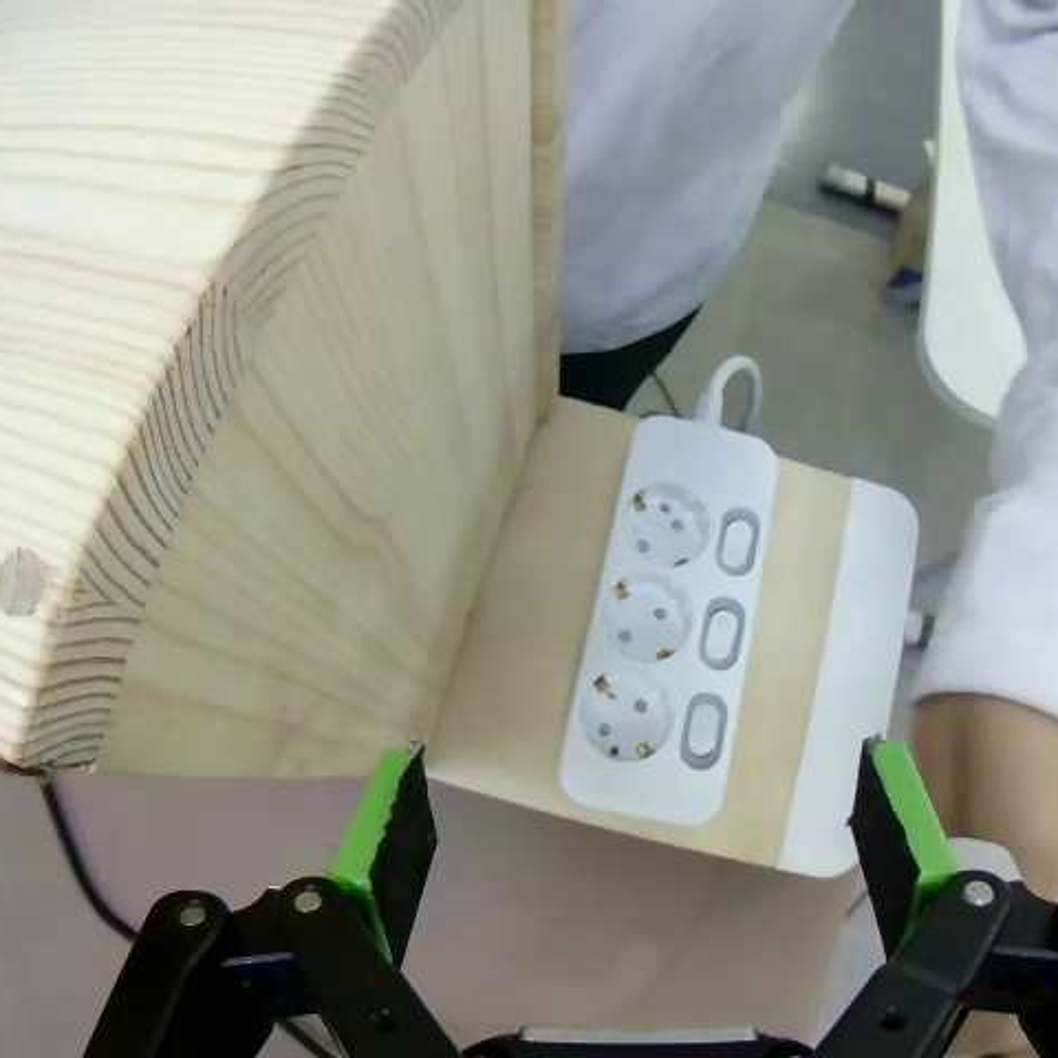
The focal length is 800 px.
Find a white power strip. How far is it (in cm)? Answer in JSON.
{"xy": [657, 695], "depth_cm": 32.4}
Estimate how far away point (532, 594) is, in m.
0.372
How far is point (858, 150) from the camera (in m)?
1.755
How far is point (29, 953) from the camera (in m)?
0.334
